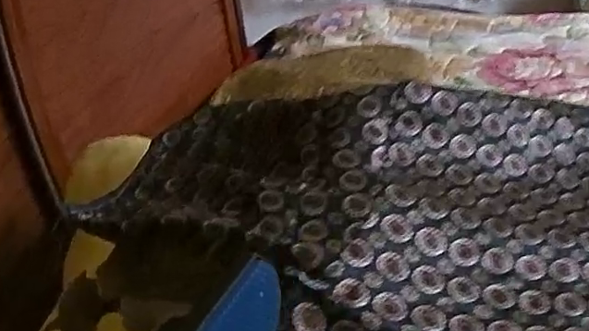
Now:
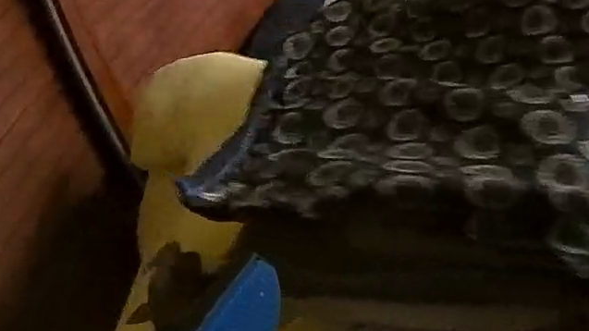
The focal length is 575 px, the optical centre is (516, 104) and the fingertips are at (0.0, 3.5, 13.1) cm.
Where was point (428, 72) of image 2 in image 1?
[237, 162]
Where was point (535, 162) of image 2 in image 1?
[257, 220]
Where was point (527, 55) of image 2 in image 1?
[293, 157]
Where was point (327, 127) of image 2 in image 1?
[164, 190]
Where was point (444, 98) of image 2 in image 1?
[226, 179]
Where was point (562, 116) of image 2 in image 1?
[282, 194]
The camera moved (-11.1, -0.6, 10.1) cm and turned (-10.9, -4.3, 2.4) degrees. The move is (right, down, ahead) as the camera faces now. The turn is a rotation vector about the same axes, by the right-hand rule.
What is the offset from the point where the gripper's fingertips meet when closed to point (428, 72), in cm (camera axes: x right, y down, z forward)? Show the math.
Match in image 1: (237, 162)
Lens distortion: too large to triangulate
Depth: about 22.4 cm
Right of the camera = (x - centre x) * depth / focal length = (428 - 516) * 22.4 / 575 = -3.4 cm
Down from the camera = (y - centre y) * depth / focal length = (72 - 104) * 22.4 / 575 = -1.2 cm
From the fingertips = (right, down, depth) - fingertips = (-3.4, -1.2, 22.4) - (0.0, 3.5, 13.1) = (-3.4, -4.7, 9.3) cm
If I closed now, would that point be between the fingertips? no
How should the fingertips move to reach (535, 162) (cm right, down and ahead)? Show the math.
Match in image 1: (257, 220)
Lens distortion: too large to triangulate
Depth: about 16.6 cm
Right of the camera = (x - centre x) * depth / focal length = (535 - 516) * 16.6 / 575 = 0.5 cm
Down from the camera = (y - centre y) * depth / focal length = (162 - 104) * 16.6 / 575 = 1.7 cm
From the fingertips = (right, down, depth) - fingertips = (0.5, 1.7, 16.6) - (0.0, 3.5, 13.1) = (0.5, -1.8, 3.5) cm
If I closed now, would that point be between the fingertips? no
